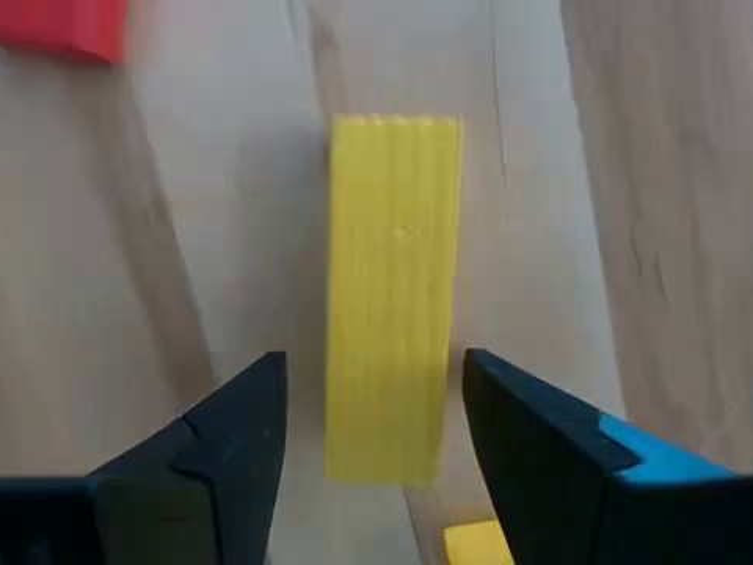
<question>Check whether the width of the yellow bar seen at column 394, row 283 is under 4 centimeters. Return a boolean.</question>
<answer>True</answer>
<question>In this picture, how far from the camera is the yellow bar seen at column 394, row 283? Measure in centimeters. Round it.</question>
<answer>9 centimeters</answer>
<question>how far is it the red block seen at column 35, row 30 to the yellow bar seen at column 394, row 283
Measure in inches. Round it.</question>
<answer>3 inches</answer>
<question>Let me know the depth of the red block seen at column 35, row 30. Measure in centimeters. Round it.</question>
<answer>9 centimeters</answer>
